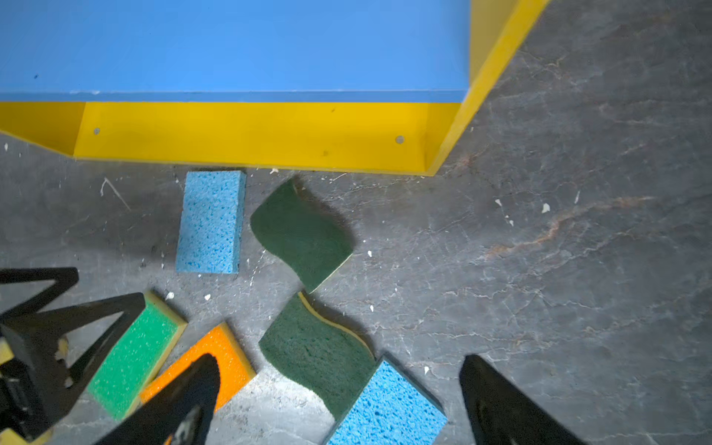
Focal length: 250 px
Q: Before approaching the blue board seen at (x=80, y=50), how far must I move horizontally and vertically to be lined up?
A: left 21.0 centimetres, up 11.4 centimetres
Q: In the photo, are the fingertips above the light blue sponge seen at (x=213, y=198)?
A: no
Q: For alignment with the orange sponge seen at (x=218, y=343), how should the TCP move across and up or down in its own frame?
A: left 13.1 centimetres, down 14.9 centimetres
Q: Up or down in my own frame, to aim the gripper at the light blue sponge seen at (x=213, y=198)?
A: down
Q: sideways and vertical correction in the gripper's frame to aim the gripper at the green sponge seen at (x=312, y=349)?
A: left 2.6 centimetres, down 13.9 centimetres
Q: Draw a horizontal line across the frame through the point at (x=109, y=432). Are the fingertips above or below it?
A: above
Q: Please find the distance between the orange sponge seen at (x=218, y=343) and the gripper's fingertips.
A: about 23.7 centimetres
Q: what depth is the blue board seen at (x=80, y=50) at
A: about 20.5 centimetres
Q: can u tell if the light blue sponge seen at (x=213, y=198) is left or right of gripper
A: left
